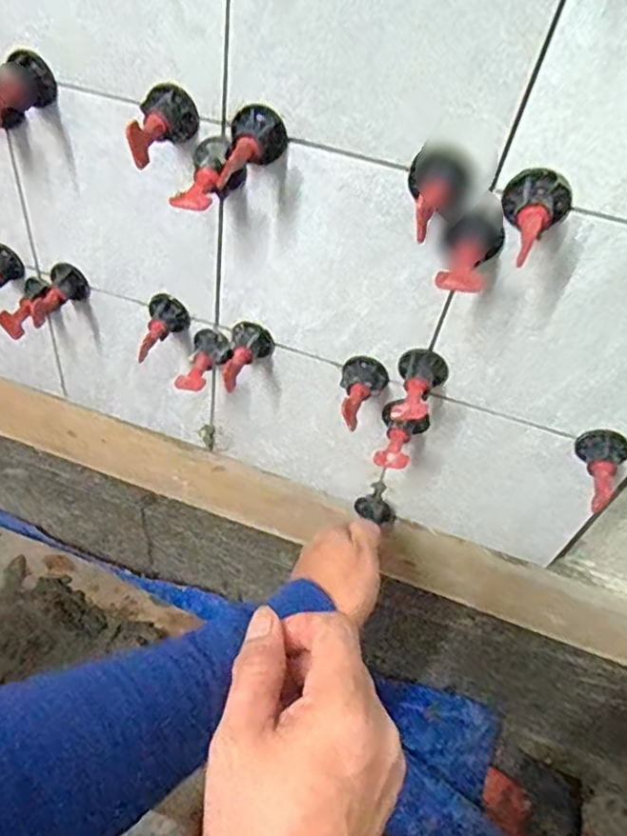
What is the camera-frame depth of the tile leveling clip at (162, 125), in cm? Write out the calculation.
Opposite edges: (127, 142), (193, 101)
Physical size across the line of sight ≈ 4.2 cm
Apparent size = √((193 - 127)² + (142 - 101)²) = 78 px
Focal length ≈ 640 px
Distance = focal length × physical size / apparent size = 640 × 4.2 / 78 = 34.5 cm
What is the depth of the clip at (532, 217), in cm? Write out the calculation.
Opposite edges: (522, 170), (522, 266)
Physical size across the line of sight ≈ 4.6 cm
Apparent size = 266 - 170 = 96 px
Distance = focal length × physical size / apparent size = 640 × 4.6 / 96 = 30.7 cm
